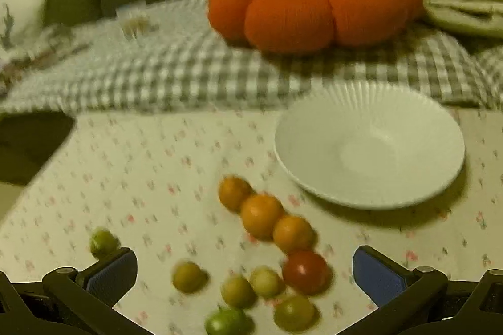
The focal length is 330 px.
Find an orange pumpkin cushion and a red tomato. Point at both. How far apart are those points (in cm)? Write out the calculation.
Orange pumpkin cushion: at (295, 6), depth ≈ 40.3 cm
Red tomato: at (306, 271), depth ≈ 25.8 cm
Offset across the image ≈ 30.2 cm
Depth offset = 40.3 − 25.8 = 14.5 cm
Distance = √(offset across the image² + depth offset²) = √(30.2² + 14.5²) = 33.5 cm
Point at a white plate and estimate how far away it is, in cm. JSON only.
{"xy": [360, 144], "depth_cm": 38.2}
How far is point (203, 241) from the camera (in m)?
0.329
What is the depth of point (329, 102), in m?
0.410
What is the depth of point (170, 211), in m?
0.369
